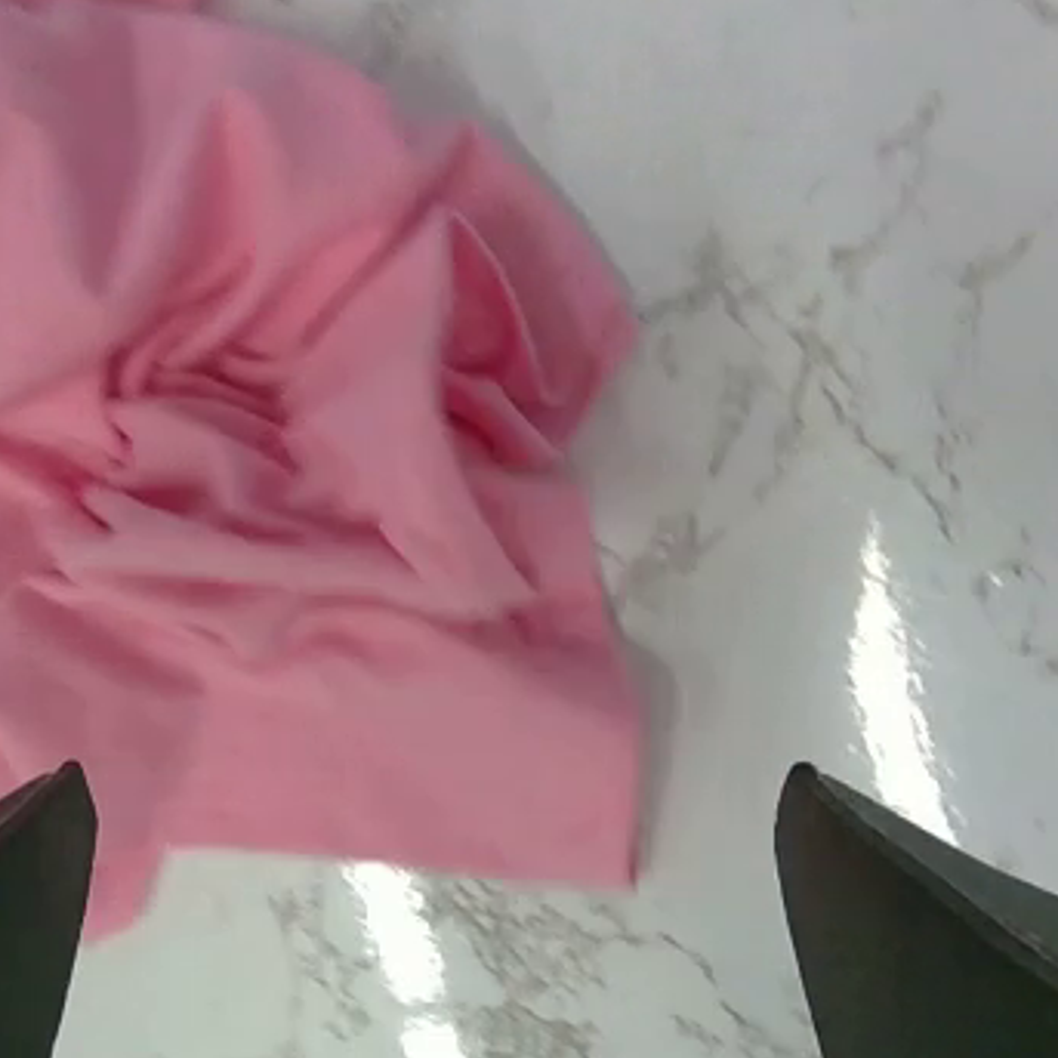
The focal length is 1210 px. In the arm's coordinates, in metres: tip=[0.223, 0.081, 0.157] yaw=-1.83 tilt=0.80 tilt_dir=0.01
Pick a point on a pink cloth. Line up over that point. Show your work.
Pink cloth: pixel (4, 371)
Spot straight below the gripper: (595, 664)
Offset right in the picture ~ -0.128 m
Offset up in the picture ~ 0.069 m
Picture right, in the arm's axes = (cos(yaw), sin(yaw)) = (cos(-1.83), sin(-1.83)) = (-0.256, -0.967)
Picture up, in the arm's axes = (-sin(yaw), cos(yaw)) = (0.967, -0.256)
Move = offset right * picture right + offset up * picture up = -0.128 * (-0.256, -0.967) + 0.069 * (0.967, -0.256) = (0.099, 0.106) m
New position = tip + move = (0.223, 0.081) + (0.099, 0.106) = (0.322, 0.187) m
Length of the move = sqrt(0.099**2 + 0.106**2) = 0.145 m
Lined up before the move (within 0.02 m)? 0.145 >= 0.02, so no
